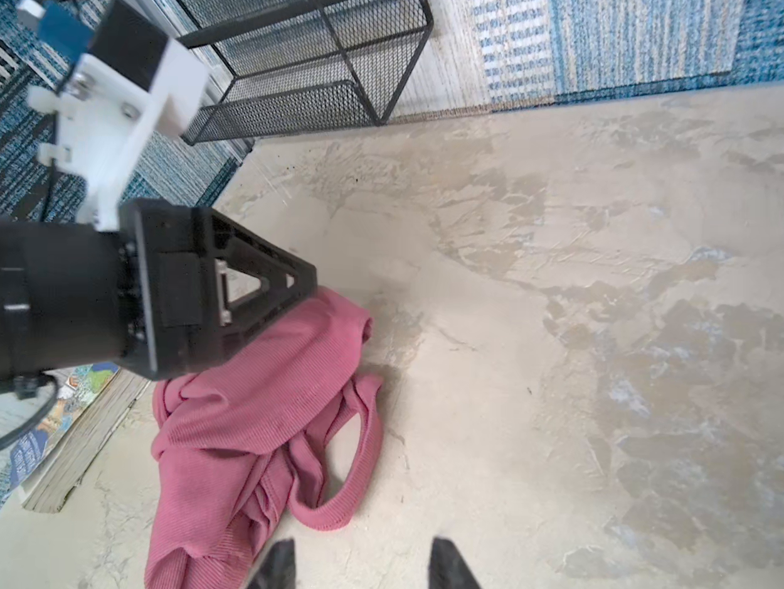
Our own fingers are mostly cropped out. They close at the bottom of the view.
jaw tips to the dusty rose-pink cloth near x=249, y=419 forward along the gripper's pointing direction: 16.0cm
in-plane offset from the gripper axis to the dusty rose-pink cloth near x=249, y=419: 7.0cm left, 8.7cm down
